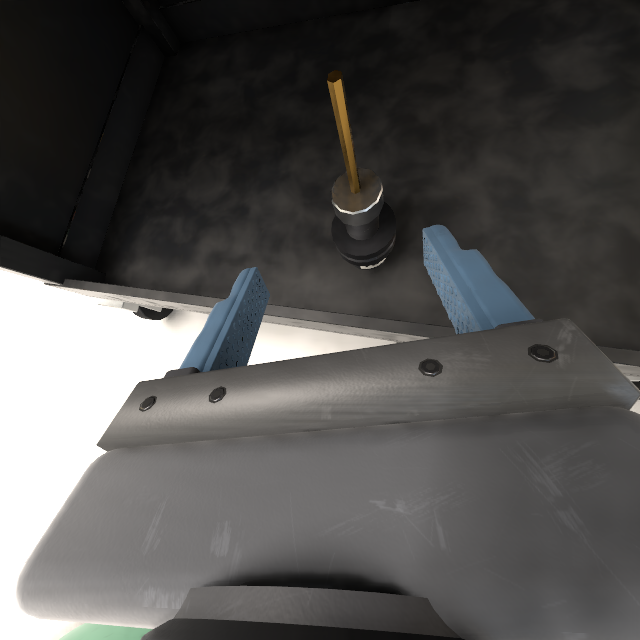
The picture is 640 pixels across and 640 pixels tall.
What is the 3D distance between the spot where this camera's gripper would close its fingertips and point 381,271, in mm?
176

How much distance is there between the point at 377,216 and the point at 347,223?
32 mm

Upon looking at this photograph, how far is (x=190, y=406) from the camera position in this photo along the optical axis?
2.69 inches

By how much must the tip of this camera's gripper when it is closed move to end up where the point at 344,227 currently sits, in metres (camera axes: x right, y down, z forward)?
(0.014, -0.062, 0.125)

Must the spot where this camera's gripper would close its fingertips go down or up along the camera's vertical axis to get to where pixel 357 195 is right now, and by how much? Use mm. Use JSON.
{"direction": "up", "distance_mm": 68}

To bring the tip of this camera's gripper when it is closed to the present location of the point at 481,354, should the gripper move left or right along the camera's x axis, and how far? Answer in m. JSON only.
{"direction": "right", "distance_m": 0.023}

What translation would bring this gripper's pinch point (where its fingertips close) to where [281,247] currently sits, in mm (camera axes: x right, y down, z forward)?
(-59, -62, 203)

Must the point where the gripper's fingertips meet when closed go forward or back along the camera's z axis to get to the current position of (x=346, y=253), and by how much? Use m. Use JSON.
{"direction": "forward", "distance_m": 0.120}

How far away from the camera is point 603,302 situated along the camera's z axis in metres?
0.255

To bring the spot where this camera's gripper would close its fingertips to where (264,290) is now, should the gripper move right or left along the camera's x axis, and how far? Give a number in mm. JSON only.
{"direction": "left", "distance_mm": 41}

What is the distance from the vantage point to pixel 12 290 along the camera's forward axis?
0.697 metres

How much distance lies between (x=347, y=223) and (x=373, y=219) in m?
0.025

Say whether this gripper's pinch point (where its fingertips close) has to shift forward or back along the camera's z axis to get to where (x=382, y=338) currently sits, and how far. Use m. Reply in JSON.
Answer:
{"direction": "forward", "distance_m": 0.149}

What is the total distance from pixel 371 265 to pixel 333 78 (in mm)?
184

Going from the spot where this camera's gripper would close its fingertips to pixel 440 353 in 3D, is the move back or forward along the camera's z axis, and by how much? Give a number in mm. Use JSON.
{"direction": "back", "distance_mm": 89}

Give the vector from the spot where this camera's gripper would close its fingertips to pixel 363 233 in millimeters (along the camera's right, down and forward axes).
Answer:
(30, -49, 104)

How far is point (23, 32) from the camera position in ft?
1.060

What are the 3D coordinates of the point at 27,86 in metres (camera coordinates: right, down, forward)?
(-0.351, -0.280, 0.332)

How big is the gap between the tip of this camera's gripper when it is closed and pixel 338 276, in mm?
177

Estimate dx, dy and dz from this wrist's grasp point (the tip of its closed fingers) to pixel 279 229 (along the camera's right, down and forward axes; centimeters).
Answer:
(-6.2, -8.7, 20.9)
